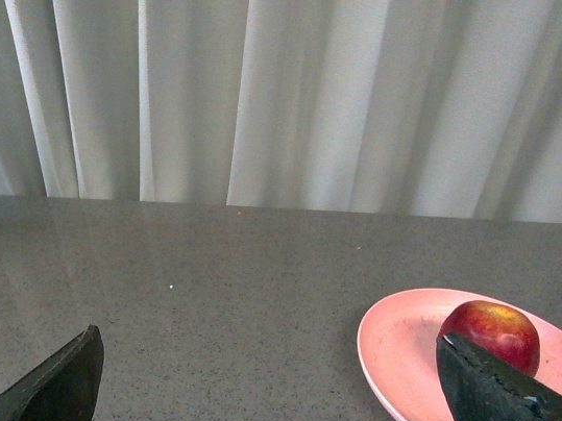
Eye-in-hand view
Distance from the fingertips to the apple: 34 centimeters.
